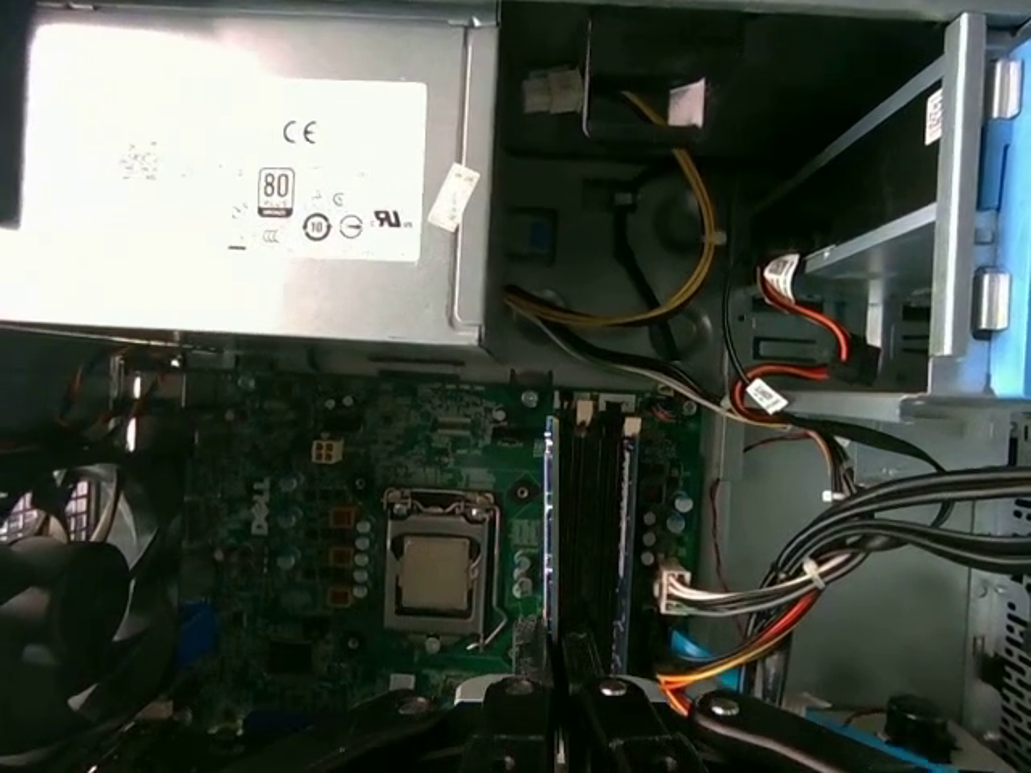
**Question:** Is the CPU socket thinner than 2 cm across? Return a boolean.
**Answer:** false

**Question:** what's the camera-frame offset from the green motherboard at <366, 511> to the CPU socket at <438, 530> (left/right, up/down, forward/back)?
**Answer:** 3.4 cm to the right, 0.8 cm down, 0.4 cm back

